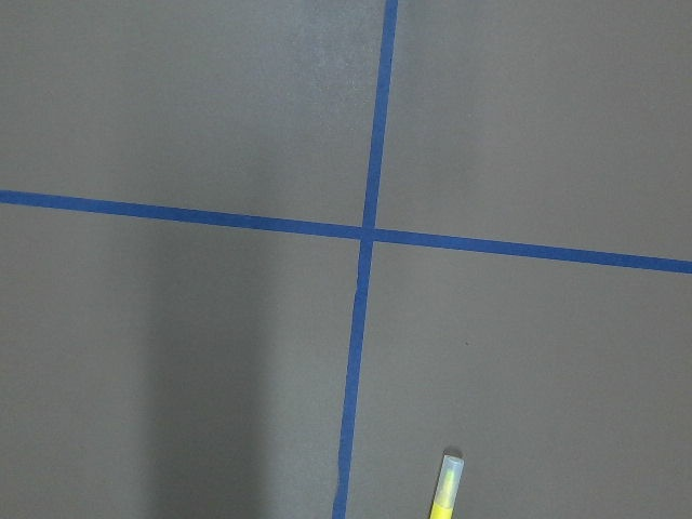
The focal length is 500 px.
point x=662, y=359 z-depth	15.7 inches
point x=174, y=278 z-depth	15.2 inches
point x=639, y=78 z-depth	16.1 inches
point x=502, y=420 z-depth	15.5 inches
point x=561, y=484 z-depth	15.5 inches
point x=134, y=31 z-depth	15.4 inches
